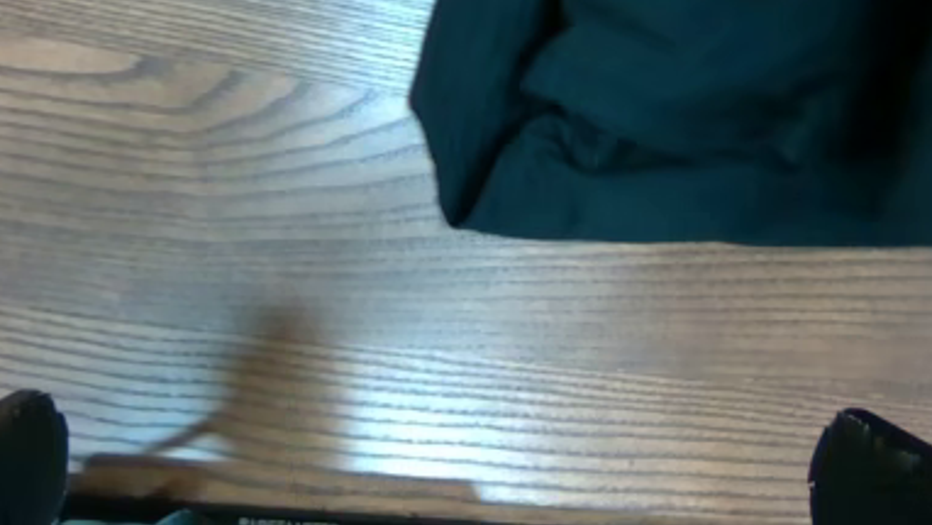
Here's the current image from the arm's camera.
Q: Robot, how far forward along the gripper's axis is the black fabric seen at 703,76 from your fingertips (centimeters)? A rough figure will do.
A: 28 centimeters
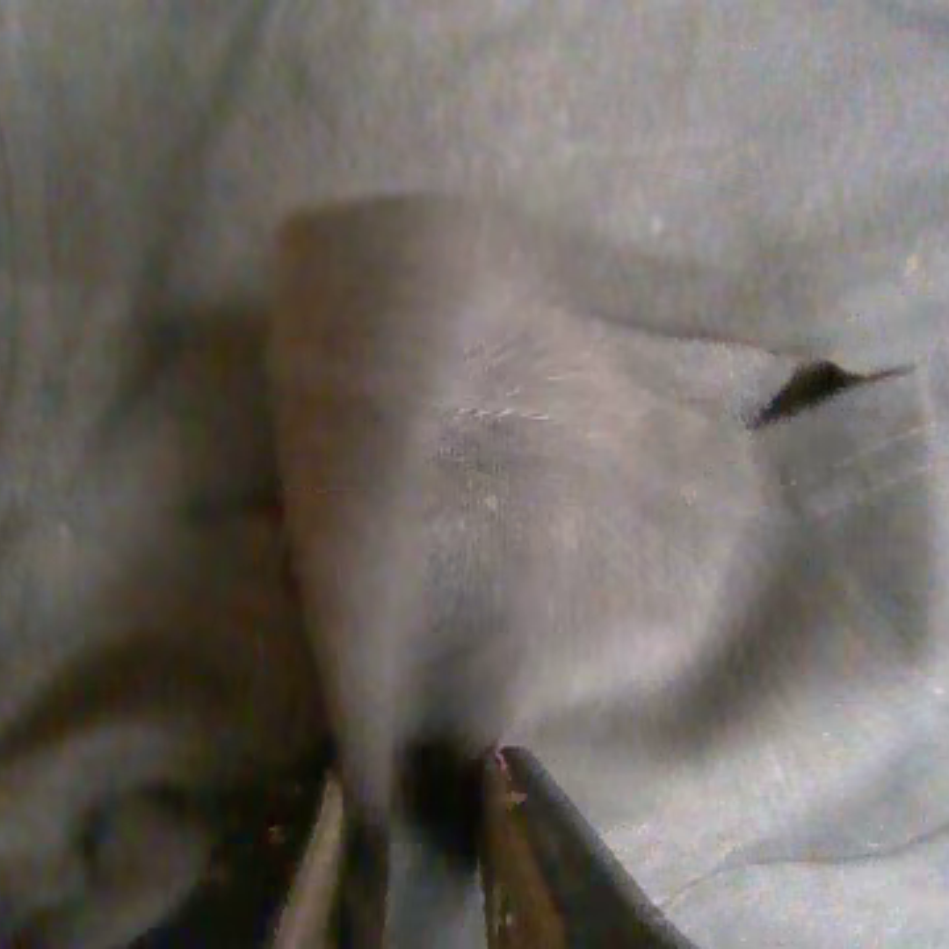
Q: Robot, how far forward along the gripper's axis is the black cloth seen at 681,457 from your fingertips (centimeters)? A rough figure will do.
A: 11 centimeters
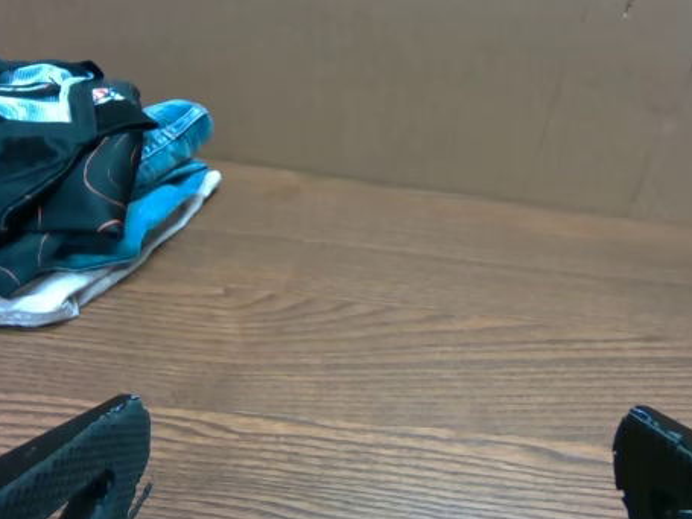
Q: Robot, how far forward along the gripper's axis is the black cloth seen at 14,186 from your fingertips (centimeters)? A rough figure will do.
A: 23 centimeters
